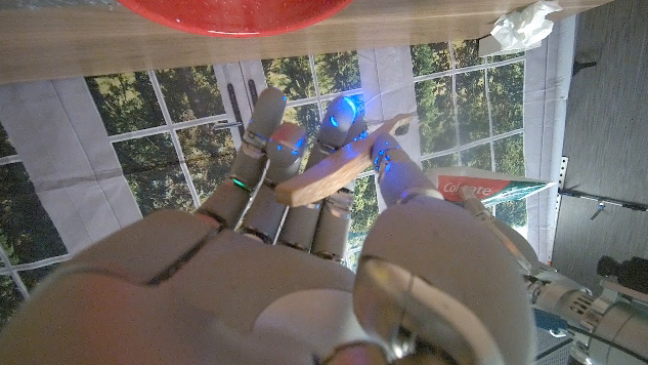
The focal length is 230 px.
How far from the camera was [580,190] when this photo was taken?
1475mm

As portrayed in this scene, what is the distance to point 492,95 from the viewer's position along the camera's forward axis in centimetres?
69.2

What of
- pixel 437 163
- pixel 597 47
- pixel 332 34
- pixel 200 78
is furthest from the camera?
pixel 597 47

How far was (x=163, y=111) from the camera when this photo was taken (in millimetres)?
490

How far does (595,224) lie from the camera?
1437mm

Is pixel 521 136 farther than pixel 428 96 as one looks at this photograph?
Yes

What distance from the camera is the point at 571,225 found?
1555mm

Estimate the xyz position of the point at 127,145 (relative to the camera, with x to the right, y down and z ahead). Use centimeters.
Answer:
(-41.0, -7.1, 48.6)

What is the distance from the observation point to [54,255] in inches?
19.42

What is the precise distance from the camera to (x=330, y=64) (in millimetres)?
555

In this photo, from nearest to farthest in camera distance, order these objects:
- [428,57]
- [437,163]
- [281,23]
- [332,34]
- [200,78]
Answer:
[281,23] < [332,34] < [200,78] < [428,57] < [437,163]

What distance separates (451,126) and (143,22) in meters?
0.705

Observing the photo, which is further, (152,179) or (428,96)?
(428,96)

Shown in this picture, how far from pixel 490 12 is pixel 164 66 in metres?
0.638

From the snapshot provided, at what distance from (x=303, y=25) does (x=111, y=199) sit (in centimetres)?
54.5

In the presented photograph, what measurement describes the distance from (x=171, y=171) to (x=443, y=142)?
28.01 inches

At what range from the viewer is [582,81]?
4.541 ft

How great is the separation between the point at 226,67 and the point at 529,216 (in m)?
1.027

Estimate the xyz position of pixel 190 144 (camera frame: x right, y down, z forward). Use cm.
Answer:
(-29.3, -7.8, 51.3)

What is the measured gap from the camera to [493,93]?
0.692 metres

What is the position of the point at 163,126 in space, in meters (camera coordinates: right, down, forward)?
(-0.342, -0.109, 0.496)

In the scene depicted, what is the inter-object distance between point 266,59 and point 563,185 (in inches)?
81.56

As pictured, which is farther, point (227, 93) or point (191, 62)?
point (227, 93)
